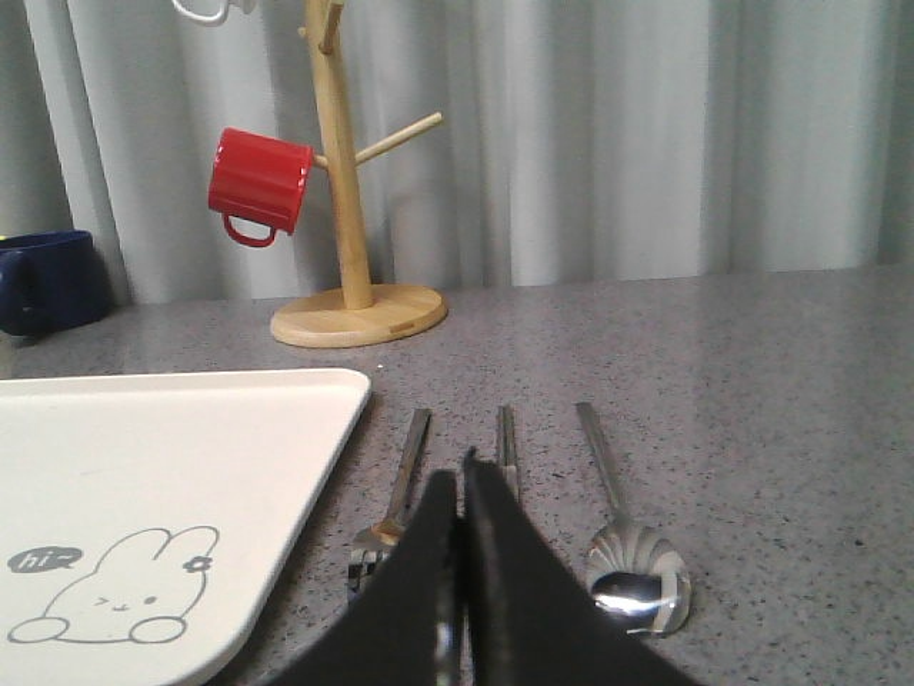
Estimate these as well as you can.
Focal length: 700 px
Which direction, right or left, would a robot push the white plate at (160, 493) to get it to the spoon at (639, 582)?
Right
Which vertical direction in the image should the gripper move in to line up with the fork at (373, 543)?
Down
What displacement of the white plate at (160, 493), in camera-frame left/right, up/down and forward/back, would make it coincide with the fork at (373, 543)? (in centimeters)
Right: 11.4 cm, then down: 0.2 cm, then back: 7.6 cm
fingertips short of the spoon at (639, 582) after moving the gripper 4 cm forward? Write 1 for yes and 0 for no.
1
